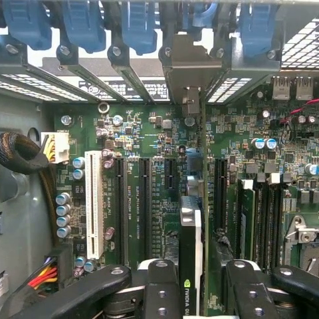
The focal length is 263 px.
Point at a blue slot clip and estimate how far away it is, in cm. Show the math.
Position in the image: (137, 24)
Opposite edges: (121, 29), (154, 26)
Apparent span = sqrt((154 - 121)**2 + (29 - 26)**2) = 33 px
Real span ~ 1.1 cm
Distance = focal length * real span / apparent span = 263 * 1.1 / 33 = 8.8 cm
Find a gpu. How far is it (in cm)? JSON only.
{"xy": [191, 245], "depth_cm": 12.1}
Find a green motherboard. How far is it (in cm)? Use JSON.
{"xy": [250, 152], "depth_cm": 21.6}
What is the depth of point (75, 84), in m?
0.152
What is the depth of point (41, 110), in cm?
20.4
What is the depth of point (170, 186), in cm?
21.4
